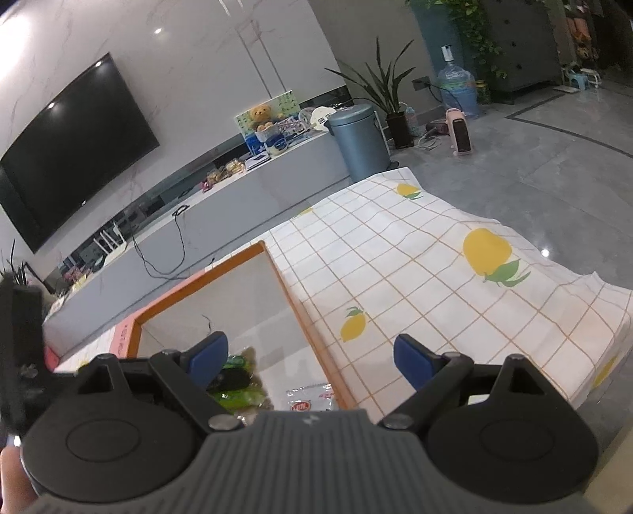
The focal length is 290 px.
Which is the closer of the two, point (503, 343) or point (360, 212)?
point (503, 343)

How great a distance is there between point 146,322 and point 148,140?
55.91 inches

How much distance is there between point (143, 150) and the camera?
1.36 m

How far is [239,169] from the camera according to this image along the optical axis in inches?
62.50

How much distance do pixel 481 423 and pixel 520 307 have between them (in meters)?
0.28

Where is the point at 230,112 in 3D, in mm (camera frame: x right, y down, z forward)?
(-471, -889, 1510)

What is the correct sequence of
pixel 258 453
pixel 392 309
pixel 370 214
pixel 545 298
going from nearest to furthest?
pixel 258 453 → pixel 545 298 → pixel 392 309 → pixel 370 214

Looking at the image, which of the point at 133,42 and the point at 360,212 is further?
the point at 133,42

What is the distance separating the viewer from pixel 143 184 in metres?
1.53

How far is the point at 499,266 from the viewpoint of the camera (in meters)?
0.31

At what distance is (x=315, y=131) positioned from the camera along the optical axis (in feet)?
5.09

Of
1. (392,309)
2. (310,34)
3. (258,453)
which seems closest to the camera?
(258,453)

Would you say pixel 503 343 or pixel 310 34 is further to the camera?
pixel 310 34

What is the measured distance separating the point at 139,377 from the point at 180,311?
305 mm

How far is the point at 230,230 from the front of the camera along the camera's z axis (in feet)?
5.22

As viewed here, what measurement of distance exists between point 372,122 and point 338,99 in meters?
0.50

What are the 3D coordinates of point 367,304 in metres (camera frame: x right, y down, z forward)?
(0.069, 0.047, 0.366)

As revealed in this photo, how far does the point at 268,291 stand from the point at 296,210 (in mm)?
1259

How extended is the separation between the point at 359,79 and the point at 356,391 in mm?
1866

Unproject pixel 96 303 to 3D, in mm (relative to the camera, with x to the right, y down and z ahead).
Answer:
(-1350, 229, 1492)

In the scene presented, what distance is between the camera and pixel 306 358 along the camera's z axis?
0.34m

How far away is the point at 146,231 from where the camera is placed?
4.939 feet

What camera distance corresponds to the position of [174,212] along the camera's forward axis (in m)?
1.56
